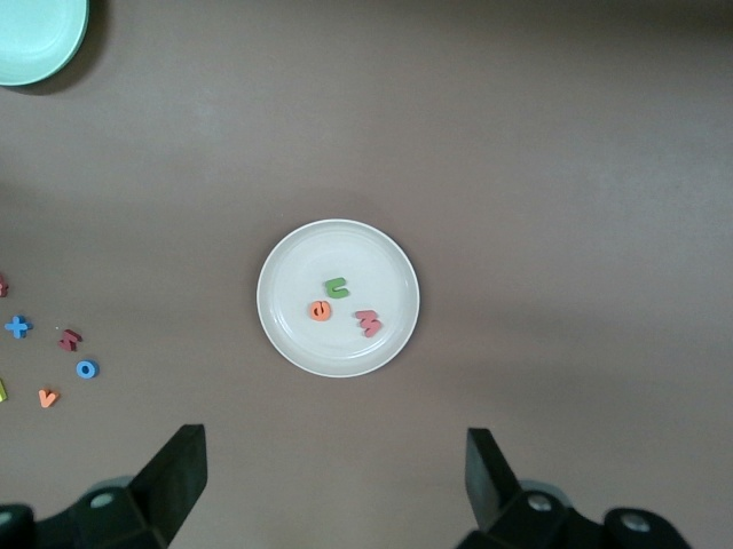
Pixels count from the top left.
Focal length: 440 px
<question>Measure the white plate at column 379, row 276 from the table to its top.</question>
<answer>20 mm</answer>
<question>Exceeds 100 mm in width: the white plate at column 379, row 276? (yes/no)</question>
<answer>yes</answer>
